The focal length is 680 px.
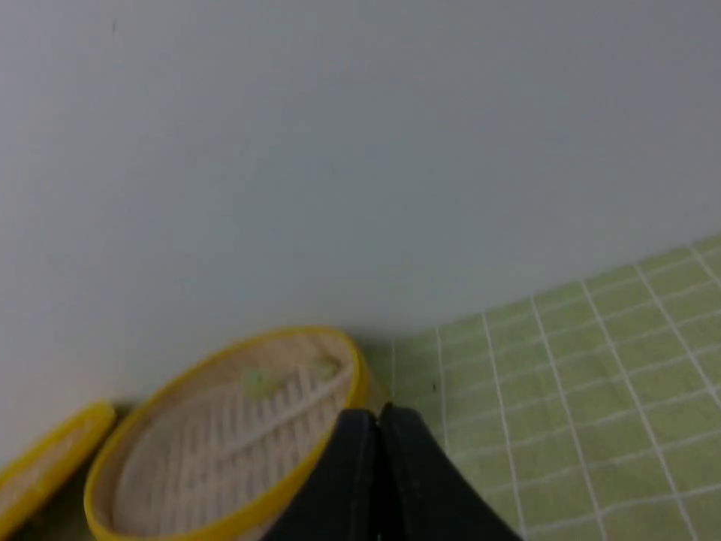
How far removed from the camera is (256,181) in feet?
1.97

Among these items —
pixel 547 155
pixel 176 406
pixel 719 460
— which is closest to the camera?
pixel 719 460

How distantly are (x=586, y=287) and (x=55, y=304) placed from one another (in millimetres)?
519

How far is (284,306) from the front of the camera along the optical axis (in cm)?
67.0

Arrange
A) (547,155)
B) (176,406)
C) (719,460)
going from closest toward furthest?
1. (719,460)
2. (547,155)
3. (176,406)

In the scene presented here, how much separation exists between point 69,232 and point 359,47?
0.33 m

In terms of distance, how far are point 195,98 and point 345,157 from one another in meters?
0.13

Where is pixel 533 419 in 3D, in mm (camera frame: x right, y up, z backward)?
(130, -112, -512)

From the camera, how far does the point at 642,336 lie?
53.4cm

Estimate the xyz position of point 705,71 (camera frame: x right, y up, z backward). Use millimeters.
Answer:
(262, 151, -524)

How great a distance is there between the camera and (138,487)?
58.7 centimetres

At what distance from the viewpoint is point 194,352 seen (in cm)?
71.2

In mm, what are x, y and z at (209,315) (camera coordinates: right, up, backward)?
(-152, -46, -684)

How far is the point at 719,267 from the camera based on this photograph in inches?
21.99

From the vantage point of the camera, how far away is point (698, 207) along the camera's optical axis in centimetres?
58.0

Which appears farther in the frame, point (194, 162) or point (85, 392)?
point (85, 392)

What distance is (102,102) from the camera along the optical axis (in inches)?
22.75

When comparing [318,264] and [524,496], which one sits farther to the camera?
[318,264]

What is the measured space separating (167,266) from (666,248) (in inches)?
18.01

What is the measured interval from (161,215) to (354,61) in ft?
0.75

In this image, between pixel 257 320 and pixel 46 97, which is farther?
pixel 257 320

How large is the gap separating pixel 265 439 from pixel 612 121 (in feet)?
1.28

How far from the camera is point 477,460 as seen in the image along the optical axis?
50.1 centimetres
